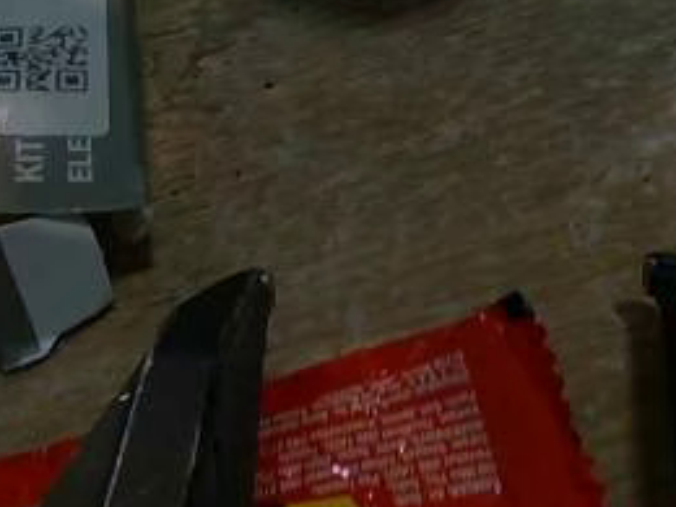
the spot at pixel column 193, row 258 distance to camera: 14 centimetres
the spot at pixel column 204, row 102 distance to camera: 16 centimetres
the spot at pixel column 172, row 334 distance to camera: 10 centimetres
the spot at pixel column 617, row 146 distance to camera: 14 centimetres
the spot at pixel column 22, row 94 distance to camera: 14 centimetres
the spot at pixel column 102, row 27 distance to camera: 15 centimetres
